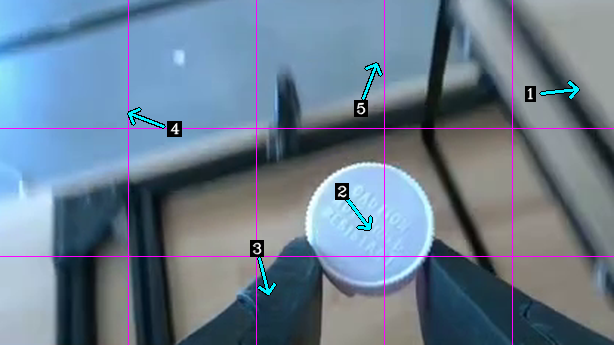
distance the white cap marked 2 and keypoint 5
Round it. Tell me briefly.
~149cm

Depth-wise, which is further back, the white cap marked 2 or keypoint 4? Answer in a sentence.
Keypoint 4 is the farther one.

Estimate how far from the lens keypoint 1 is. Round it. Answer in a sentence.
The depth is 22cm.

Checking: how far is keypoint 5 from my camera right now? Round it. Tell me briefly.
153cm, roughly.

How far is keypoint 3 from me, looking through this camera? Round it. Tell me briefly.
Roughly 8cm.

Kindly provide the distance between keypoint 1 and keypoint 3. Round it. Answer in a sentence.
It's about 20cm.

